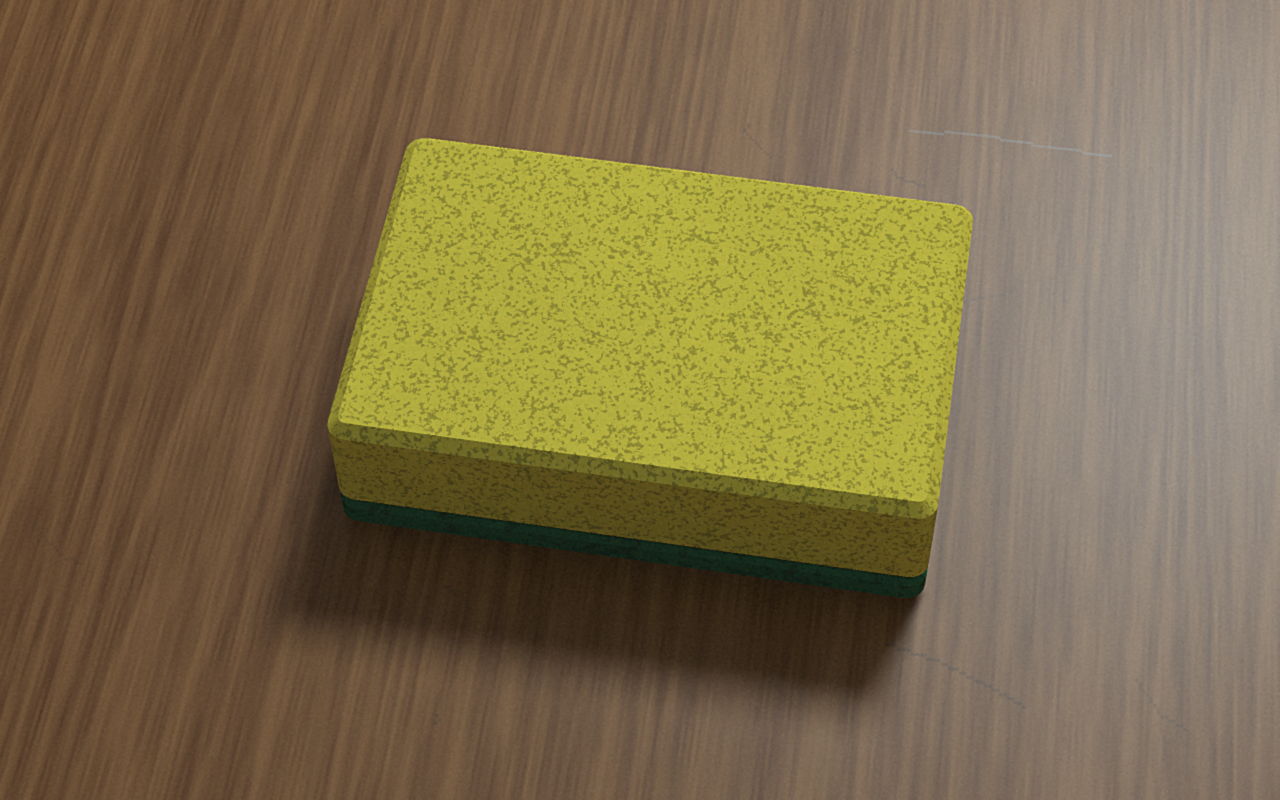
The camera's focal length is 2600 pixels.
Which is closest to the camera between pixel (947,12) and the sponge at (656,366)? sponge at (656,366)
How much distance lies between the sponge at (656,366) and pixel (987,387), point to point, in millimeters? Digits only. 68
Is pixel (507,237) more than 200mm from where the picture was taken? Yes.
